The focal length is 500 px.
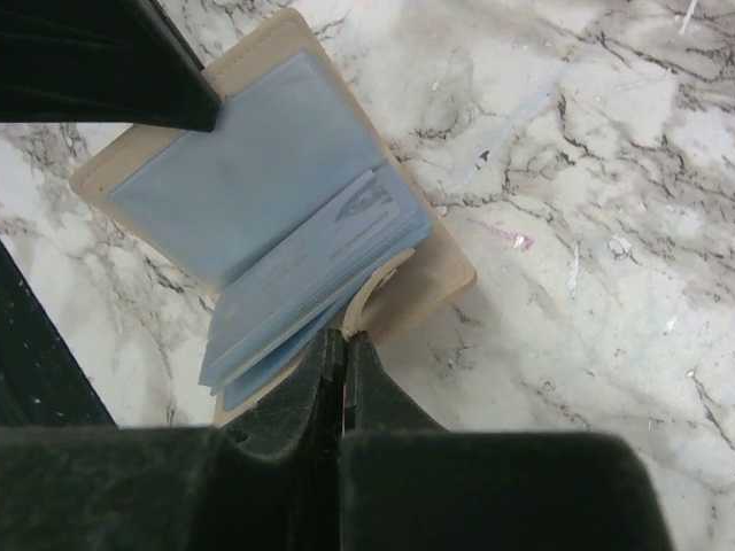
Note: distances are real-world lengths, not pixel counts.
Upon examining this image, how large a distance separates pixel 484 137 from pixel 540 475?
0.615 feet

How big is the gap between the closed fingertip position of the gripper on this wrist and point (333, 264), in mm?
29

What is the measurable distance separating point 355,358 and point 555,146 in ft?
0.419

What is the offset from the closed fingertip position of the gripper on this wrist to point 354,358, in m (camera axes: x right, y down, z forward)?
(0.003, -0.001, -0.034)

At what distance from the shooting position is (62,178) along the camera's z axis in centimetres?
28.0

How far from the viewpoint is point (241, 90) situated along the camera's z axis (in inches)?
6.81

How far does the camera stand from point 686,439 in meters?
0.164

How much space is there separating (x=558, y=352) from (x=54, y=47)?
0.612 feet

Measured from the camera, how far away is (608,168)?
0.605ft

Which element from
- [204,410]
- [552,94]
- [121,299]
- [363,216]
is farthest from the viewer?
[121,299]

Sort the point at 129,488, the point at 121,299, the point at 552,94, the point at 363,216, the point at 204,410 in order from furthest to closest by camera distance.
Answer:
the point at 121,299 → the point at 204,410 → the point at 552,94 → the point at 363,216 → the point at 129,488

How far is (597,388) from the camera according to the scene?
17.5 cm

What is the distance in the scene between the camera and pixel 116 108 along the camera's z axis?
6.12 inches

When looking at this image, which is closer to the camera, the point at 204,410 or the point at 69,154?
the point at 204,410

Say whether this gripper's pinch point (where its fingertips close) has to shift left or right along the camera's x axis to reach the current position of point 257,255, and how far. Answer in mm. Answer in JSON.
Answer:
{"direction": "left", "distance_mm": 40}

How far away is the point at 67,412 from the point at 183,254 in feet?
0.407

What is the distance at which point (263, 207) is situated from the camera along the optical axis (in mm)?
198

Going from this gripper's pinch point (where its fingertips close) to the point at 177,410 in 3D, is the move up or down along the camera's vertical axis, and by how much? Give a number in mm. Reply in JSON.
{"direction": "down", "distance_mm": 43}

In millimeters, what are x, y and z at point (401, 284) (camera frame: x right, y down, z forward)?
(12, 3, 177)

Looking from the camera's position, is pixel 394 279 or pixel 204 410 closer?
pixel 394 279

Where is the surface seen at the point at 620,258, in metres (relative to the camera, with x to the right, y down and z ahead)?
(0.091, -0.006, 0.178)

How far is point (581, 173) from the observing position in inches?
7.37

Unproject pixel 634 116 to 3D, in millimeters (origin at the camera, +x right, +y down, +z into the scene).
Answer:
(99, -59, 184)

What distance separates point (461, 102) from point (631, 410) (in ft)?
0.441

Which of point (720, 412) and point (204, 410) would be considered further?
point (204, 410)

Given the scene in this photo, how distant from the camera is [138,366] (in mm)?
243

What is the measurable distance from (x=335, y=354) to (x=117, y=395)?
0.175m
